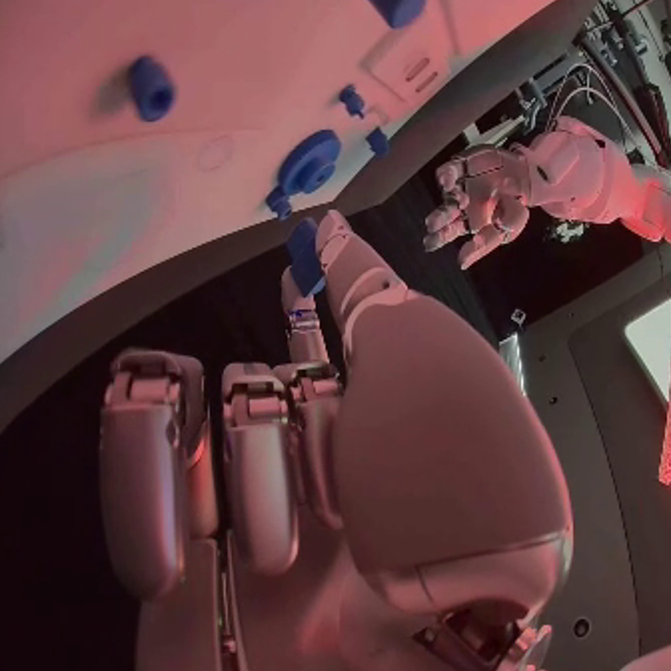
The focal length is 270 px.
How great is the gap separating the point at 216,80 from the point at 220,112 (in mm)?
19

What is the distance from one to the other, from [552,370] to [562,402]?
0.334m

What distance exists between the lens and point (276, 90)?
12.2cm

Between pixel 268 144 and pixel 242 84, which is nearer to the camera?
pixel 242 84

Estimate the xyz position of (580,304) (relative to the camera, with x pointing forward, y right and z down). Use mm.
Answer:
(1984, 2429, -257)

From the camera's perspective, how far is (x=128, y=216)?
119 millimetres

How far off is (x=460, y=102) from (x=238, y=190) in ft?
1.219

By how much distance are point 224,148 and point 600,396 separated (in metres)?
2.241

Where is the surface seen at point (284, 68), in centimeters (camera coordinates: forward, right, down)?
(11.0, -2.8, -10.7)

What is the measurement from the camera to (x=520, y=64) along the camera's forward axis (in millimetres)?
299

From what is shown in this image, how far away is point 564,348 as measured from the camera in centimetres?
180.7

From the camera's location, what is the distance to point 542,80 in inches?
29.17

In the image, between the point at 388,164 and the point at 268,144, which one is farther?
the point at 388,164

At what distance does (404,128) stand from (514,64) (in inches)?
9.03

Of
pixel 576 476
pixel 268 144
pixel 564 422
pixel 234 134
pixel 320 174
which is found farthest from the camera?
pixel 564 422

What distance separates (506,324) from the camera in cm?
243.8

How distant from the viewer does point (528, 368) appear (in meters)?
1.987

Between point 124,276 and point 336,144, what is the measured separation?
0.606 feet

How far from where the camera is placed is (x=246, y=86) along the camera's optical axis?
0.104 m

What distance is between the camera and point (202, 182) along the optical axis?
0.150m

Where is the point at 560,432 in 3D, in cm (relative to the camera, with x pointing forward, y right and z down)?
(136.8, 149.9, 53.1)

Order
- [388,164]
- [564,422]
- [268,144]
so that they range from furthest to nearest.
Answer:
[564,422], [388,164], [268,144]

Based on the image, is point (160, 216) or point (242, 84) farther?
point (160, 216)
